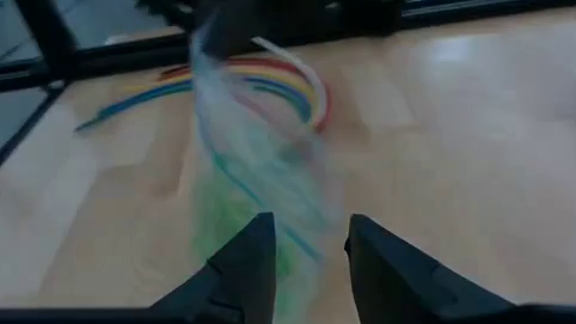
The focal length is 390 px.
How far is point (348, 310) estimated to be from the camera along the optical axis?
0.722ft

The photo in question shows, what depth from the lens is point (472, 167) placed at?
11.92 inches

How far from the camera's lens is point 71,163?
375 millimetres

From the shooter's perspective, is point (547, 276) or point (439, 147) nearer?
point (547, 276)

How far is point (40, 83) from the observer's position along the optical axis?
1.765 feet

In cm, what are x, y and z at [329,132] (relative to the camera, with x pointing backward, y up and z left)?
(-36.4, 2.8, -3.8)

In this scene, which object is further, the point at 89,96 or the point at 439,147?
the point at 89,96

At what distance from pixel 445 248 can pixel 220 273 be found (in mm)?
211

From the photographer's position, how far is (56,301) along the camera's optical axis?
245 millimetres

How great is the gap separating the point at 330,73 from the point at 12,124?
391 millimetres

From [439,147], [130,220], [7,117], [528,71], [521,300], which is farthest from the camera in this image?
[7,117]

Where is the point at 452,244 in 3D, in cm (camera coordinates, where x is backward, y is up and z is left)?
(-24.8, -5.2, -10.3)

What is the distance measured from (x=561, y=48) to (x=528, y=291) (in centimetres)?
33.9

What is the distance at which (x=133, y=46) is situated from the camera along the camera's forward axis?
56.6cm

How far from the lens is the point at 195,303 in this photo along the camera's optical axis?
6.0cm

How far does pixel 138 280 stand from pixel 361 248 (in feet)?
0.69

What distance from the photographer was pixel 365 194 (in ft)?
0.96

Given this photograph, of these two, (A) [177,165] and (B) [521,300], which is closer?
(B) [521,300]

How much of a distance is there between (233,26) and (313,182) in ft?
0.50

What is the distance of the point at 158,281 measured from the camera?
0.25m

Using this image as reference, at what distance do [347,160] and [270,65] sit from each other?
214 mm

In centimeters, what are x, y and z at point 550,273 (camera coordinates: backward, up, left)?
(-22.5, -6.3, -14.9)

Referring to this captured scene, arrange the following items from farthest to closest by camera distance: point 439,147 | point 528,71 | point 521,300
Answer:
point 528,71 > point 439,147 > point 521,300
